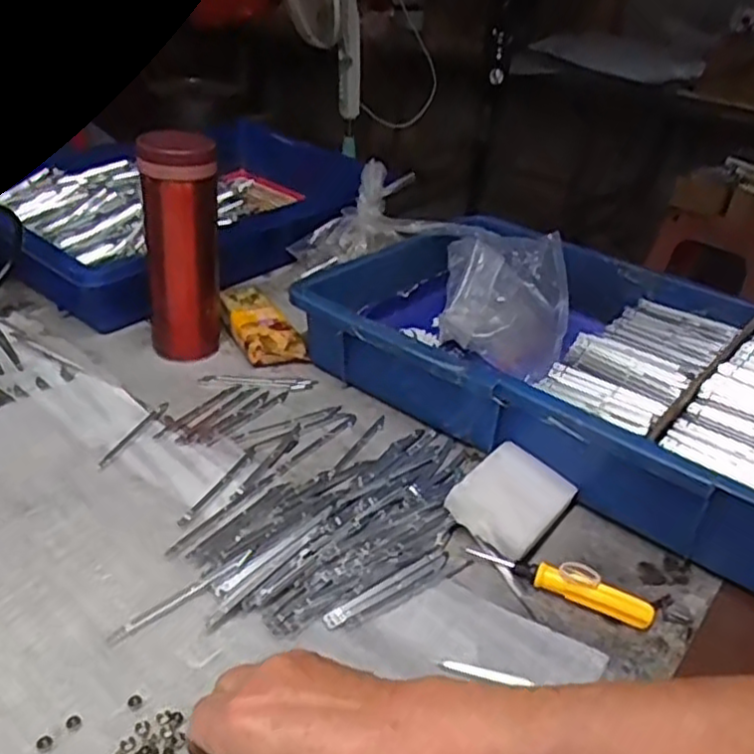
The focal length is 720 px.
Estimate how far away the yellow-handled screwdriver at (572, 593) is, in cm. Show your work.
Edges: (465, 548), (651, 625)
Physical size parallel to the image plane ≈ 12.4 cm
Apparent size = sqrt((651 - 465)^2 + (625 - 548)^2) = 201 px
Depth = focal length * physical size / apparent size = 720 * 12.4 / 201 = 44.4 cm
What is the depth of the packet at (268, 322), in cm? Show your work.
Edges: (232, 288), (286, 363)
Physical size parallel to the image plane ≈ 8.5 cm
Apparent size = sqrt((286 - 232)^2 + (363 - 288)^2) = 92 px
Depth = focal length * physical size / apparent size = 720 * 8.5 / 92 = 66.5 cm
